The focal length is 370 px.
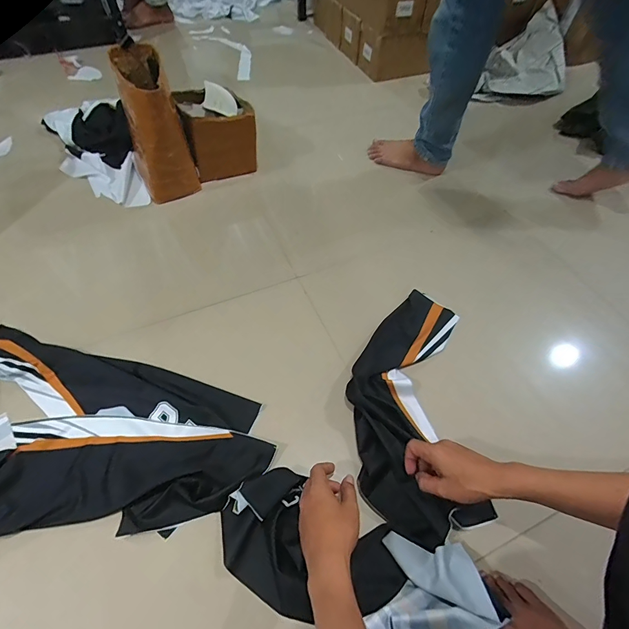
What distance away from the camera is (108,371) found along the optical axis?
0.686 meters

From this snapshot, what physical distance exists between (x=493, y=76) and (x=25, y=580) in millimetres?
1692

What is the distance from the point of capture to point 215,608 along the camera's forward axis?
0.505 metres

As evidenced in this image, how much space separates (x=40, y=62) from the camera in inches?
50.25

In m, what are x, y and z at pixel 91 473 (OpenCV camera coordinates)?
(-0.359, 0.255, 0.594)

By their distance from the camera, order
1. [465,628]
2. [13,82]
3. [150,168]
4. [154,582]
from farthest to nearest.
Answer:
[13,82] → [150,168] → [154,582] → [465,628]

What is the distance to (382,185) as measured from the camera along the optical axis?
3.626 ft

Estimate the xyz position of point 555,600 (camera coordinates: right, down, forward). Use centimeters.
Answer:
(33.2, 39.4, 50.8)

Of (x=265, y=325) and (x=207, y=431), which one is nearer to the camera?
(x=207, y=431)

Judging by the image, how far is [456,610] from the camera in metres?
0.482

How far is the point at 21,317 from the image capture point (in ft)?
2.441

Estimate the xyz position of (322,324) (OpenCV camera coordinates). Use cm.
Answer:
(1.7, 2.1, 76.4)

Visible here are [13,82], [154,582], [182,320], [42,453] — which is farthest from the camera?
[13,82]

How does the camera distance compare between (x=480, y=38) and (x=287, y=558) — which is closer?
(x=287, y=558)

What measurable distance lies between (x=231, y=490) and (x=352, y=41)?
1402mm

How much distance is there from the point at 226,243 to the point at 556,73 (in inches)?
48.05

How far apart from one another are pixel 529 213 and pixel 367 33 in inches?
29.98

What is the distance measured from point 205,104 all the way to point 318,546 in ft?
3.252

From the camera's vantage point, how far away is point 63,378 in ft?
2.215

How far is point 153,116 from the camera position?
30.12 inches

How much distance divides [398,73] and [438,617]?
140.8cm

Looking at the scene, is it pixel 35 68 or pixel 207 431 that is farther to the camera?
pixel 35 68

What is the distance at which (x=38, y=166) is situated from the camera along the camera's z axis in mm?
1001
